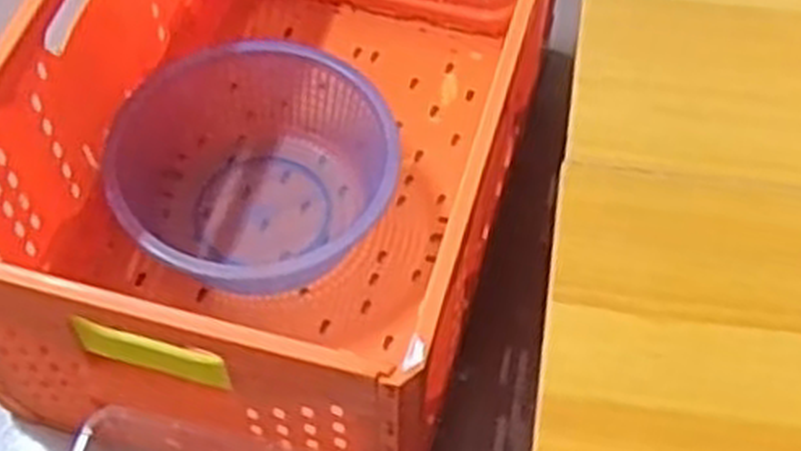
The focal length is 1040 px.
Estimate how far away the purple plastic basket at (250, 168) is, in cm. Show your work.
Endpoints: (100, 168), (400, 168)
Physical size ≈ 30.8 cm
Size in pixels = 400 − 100 = 300 px
Depth = focal length × physical size / size in pixels = 1040 × 30.8 / 300 = 106.8 cm
